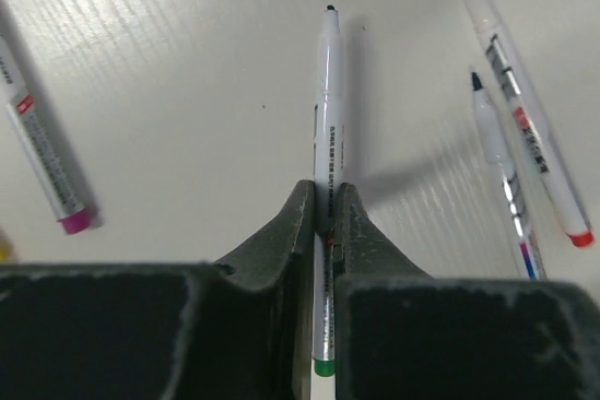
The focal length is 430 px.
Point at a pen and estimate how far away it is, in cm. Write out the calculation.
Location: (494, 38)
Edges: (505, 96), (531, 85)
Size in pixels = sqrt((531 - 505)**2 + (96 - 85)**2) = 28 px
Physical size ~ 1.1 cm
Depth = focal length * physical size / size in pixels = 430 * 1.1 / 28 = 16.9 cm
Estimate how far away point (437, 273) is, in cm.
18.3
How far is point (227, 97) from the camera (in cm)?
16.1
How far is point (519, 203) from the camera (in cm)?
17.2
